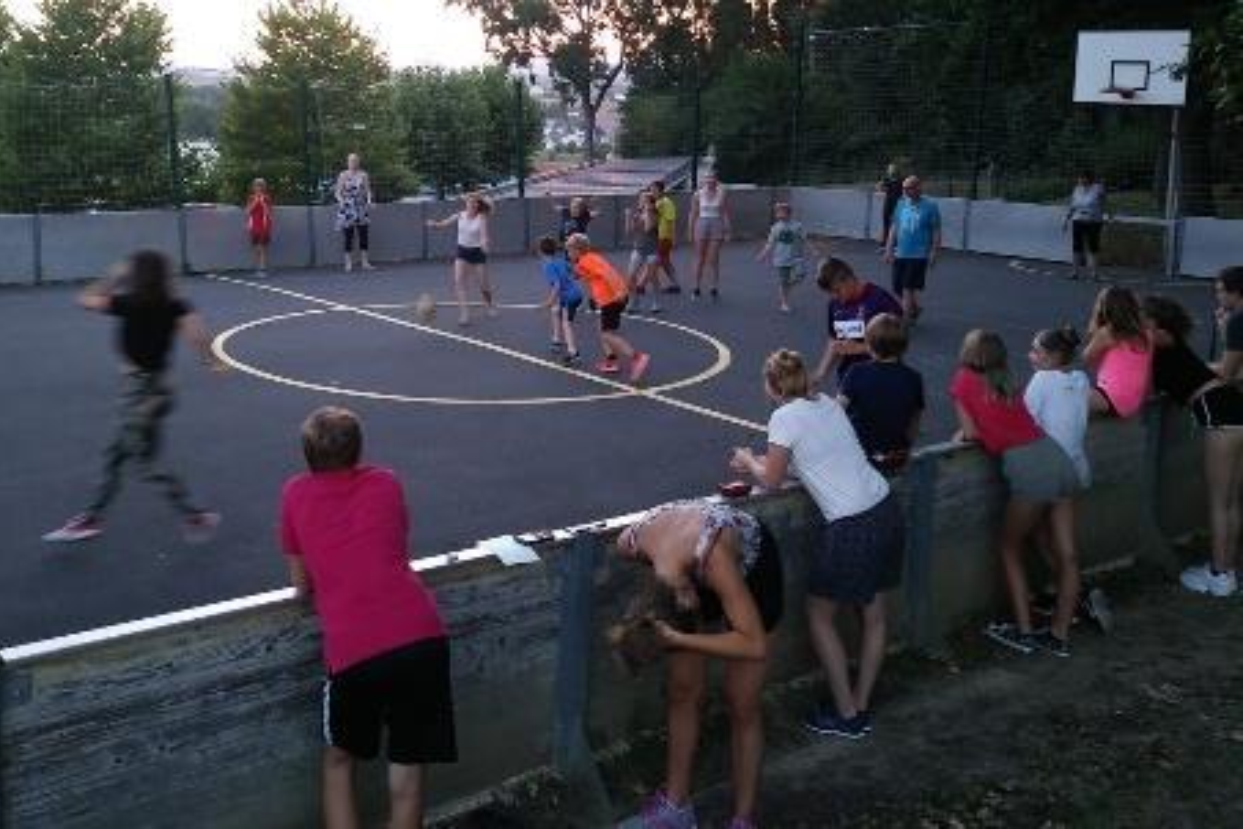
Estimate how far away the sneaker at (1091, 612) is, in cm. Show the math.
Edges: (1094, 586), (1094, 631)
Actual size across the line of sight ≈ 24.8 cm
Size in pixels = 631 - 586 = 45 px
Focal length ≈ 1350 px
Distance from the camera = focal length × actual size / size in pixels = 1350 × 24.8 / 45 = 744.0 cm
